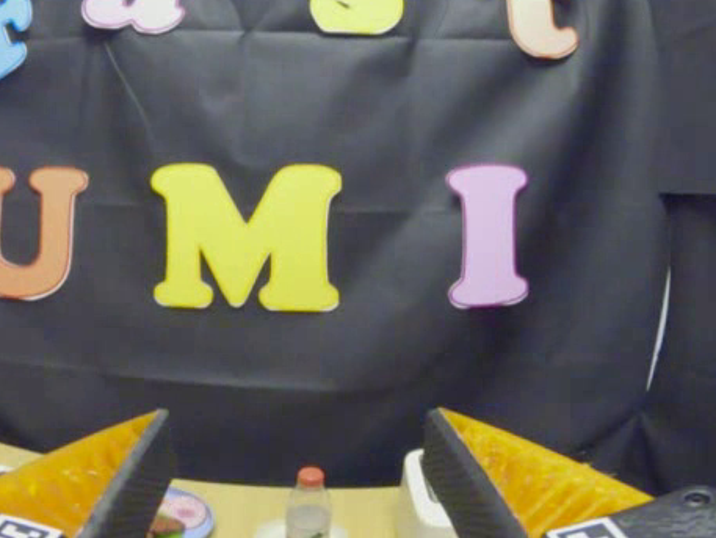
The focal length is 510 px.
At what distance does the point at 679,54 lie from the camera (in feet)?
2.71

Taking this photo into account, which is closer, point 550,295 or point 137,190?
point 137,190

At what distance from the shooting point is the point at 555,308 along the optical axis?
0.96 metres

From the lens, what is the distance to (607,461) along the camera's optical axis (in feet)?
3.11

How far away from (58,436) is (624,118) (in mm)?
1423

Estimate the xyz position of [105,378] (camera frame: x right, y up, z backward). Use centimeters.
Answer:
(-48.4, -26.4, -88.6)

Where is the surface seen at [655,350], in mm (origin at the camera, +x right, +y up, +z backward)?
(643, -224, -941)

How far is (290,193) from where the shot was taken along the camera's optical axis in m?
0.91

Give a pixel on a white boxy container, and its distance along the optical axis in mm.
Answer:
(423, 523), 550 mm

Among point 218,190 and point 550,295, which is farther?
point 550,295

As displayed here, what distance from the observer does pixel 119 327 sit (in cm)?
88.4

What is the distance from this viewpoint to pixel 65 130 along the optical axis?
0.83m

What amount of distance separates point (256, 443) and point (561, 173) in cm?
84.6

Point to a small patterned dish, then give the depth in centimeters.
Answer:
(179, 523), 67.0 centimeters

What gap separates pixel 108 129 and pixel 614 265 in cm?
105.4

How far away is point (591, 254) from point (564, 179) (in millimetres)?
182

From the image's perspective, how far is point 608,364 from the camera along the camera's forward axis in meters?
0.95

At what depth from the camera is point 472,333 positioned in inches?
37.40
